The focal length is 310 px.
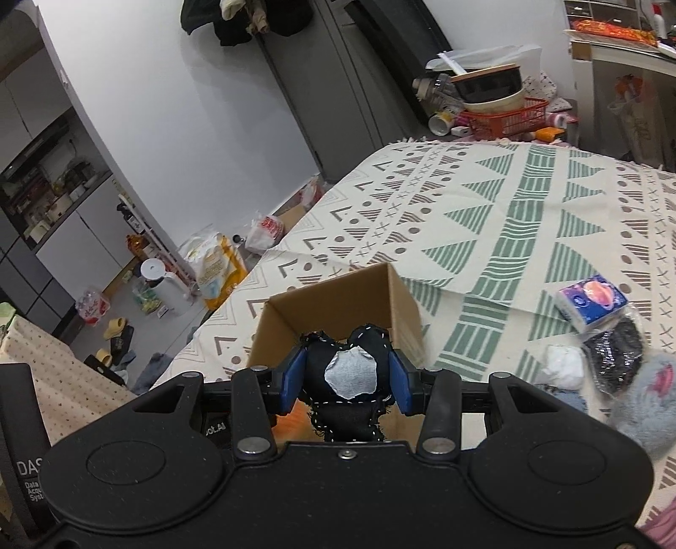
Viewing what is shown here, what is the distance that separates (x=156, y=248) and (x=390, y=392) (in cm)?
171.7

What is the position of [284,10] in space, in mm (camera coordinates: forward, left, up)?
(912, 254, 1084)

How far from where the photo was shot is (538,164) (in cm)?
46.3

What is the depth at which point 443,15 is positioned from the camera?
0.721 m

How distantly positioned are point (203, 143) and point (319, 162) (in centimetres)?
69.8

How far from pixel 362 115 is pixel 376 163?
79.1cm

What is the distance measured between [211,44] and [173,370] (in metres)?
1.402

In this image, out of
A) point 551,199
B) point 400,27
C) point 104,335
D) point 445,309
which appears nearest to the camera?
point 445,309

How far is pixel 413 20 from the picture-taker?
69.1 centimetres

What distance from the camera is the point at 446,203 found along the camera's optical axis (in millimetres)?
484

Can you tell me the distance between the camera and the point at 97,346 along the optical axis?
5.036 feet

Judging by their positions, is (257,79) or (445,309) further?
(257,79)

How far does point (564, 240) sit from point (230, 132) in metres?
1.413

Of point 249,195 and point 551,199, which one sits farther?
point 249,195

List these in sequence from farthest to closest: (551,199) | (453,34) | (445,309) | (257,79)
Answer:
(257,79) > (453,34) > (551,199) > (445,309)

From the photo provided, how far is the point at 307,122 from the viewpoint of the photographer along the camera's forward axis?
152.3cm

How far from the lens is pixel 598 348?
0.211 meters

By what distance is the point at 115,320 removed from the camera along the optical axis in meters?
1.544

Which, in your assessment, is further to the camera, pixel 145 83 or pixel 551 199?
pixel 145 83

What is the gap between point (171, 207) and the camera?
118.2 cm

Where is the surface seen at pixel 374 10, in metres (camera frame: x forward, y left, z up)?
(0.560, -0.066, 0.653)

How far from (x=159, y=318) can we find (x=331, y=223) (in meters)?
1.323

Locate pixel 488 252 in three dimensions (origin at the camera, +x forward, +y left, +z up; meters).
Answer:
(0.385, -0.184, 0.035)
